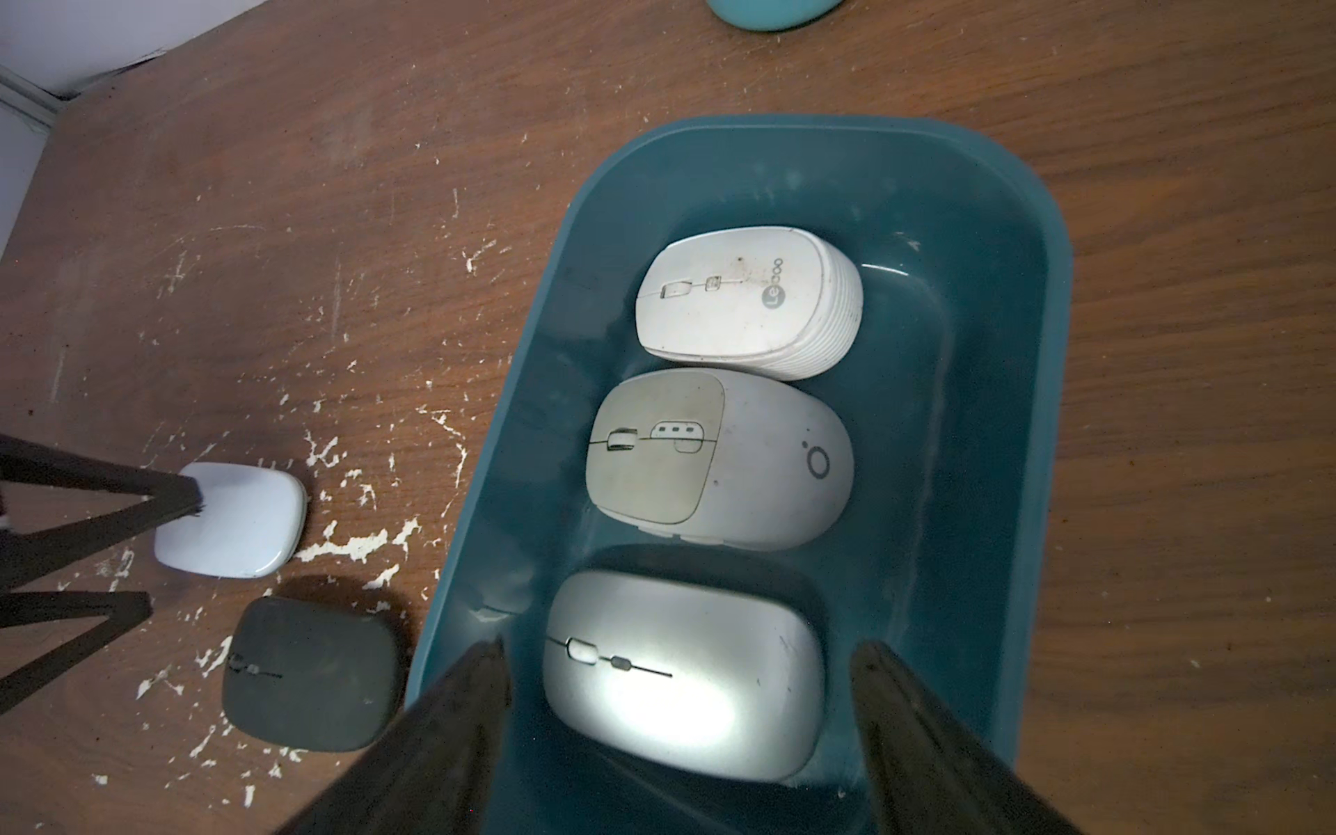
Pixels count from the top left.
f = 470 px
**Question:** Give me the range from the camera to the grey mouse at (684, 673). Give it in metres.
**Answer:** I'd say 0.162 m.

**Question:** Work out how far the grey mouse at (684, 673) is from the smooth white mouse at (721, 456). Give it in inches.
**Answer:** Approximately 2.8 in.

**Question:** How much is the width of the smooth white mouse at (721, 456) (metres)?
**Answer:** 0.060 m wide.

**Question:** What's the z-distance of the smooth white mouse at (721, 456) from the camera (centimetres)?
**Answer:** Its depth is about 16.5 cm.

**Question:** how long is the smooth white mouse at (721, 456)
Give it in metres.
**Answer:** 0.106 m.

